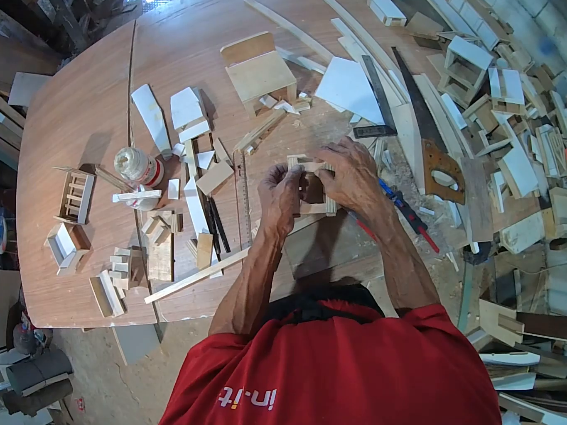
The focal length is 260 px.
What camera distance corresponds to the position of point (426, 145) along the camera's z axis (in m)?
0.525

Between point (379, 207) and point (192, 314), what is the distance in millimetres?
504

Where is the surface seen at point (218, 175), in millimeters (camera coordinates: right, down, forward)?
(-155, -90, 598)

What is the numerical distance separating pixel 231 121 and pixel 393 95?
1.425 ft

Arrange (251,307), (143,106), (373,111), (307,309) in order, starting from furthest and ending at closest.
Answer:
(143,106) → (373,111) → (307,309) → (251,307)

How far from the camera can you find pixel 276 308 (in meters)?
0.458

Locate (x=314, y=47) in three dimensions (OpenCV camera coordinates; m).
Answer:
(0.101, -0.486, 0.634)

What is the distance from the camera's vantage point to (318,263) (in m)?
0.549

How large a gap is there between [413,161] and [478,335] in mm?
1484

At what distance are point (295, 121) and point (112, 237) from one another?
1.960ft

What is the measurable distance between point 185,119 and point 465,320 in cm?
178.6

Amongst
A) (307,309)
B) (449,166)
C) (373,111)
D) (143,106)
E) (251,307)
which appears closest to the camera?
(251,307)

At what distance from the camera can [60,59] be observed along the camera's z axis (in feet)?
4.933

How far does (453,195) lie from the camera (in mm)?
513

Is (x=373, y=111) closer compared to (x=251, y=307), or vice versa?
(x=251, y=307)

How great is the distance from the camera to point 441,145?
1.755 ft

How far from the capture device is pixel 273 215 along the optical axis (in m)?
0.392

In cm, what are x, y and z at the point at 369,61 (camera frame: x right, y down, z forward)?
(24.7, -42.1, 59.6)

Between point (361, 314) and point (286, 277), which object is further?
point (286, 277)

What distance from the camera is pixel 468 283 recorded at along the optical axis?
1229 mm

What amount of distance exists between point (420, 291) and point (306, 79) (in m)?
0.581

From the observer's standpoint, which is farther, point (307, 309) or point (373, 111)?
point (373, 111)

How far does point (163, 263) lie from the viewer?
58.3 cm
